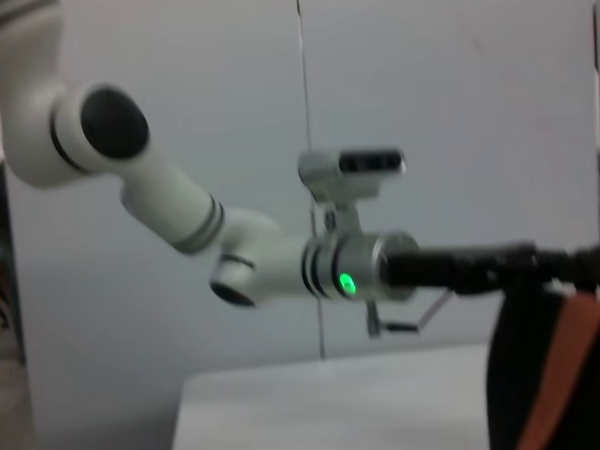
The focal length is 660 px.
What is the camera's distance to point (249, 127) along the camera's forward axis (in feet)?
2.910

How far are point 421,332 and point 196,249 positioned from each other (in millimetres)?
444

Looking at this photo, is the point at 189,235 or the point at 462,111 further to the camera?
the point at 462,111

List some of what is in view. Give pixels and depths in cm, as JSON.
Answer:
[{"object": "bag", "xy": [524, 393], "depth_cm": 35.7}]

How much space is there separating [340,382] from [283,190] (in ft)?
0.872

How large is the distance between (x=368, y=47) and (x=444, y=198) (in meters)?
0.232

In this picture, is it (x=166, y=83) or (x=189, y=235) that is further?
(x=166, y=83)

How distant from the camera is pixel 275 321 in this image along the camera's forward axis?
91.5 centimetres

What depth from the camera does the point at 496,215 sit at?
94.0 cm

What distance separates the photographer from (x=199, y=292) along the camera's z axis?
2.947 feet

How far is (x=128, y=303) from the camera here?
0.888 m

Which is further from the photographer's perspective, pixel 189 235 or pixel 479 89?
pixel 479 89

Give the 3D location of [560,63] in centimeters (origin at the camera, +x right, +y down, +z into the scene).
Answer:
(36.2, -22.5, 93.1)

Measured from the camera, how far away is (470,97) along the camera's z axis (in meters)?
0.920

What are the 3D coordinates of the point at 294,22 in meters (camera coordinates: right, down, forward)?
(-0.007, -0.270, 0.883)

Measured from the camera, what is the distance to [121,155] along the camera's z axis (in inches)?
20.20

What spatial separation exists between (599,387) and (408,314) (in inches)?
24.35

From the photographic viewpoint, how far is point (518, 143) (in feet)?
3.064
